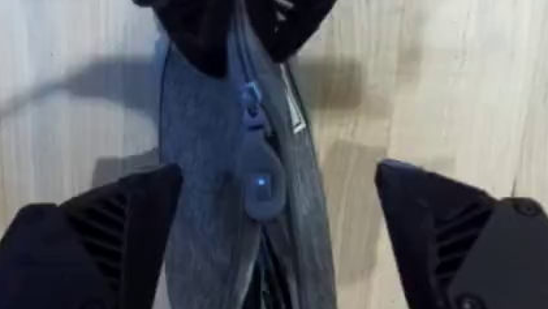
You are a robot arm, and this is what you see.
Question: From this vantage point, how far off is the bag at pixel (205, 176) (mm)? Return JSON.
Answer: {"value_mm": 243}

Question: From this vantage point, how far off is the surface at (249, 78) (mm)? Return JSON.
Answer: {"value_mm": 188}

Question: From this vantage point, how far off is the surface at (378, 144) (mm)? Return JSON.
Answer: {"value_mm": 293}

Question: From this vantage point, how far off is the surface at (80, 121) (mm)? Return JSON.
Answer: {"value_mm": 263}

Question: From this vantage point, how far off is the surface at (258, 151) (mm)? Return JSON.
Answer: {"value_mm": 200}

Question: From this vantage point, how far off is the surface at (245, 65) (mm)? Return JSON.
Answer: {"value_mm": 189}

